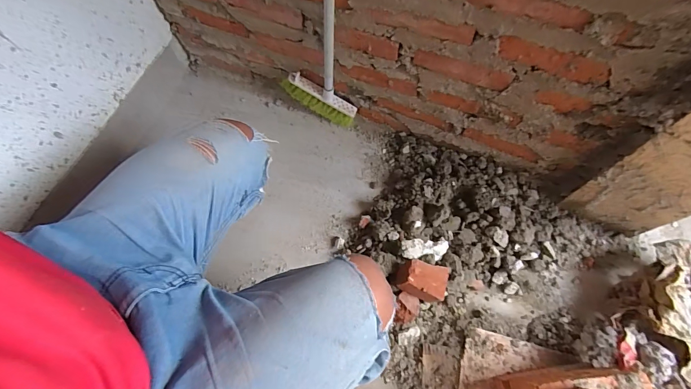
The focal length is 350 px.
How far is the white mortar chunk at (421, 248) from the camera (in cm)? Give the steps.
Edges: (400, 246), (448, 248)
Real size ≈ 8.9 cm
Size in the image = √((448 − 400)² + (248 − 246)²) = 48 px
Distance = focal length × real size / size in the image = 350 × 8.9 / 48 = 64.9 cm
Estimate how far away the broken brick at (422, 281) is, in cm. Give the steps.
Edges: (396, 274), (446, 287)
Real size ≈ 9.4 cm
Size in the image = √((446 − 396)² + (287 − 274)²) = 52 px
Distance = focal length × real size / size in the image = 350 × 9.4 / 52 = 63.3 cm
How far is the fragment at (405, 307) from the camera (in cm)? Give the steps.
Edges: (403, 291), (403, 324)
Real size ≈ 5.8 cm
Size in the image = 324 − 291 = 33 px
Distance = focal length × real size / size in the image = 350 × 5.8 / 33 = 61.5 cm
